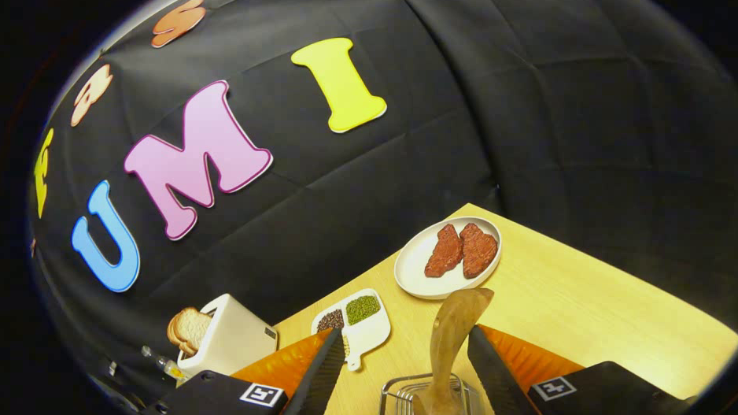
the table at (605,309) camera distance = 17 cm
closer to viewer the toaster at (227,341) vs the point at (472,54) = The toaster at (227,341)
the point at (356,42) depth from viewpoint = 58 cm
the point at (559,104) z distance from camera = 49 cm
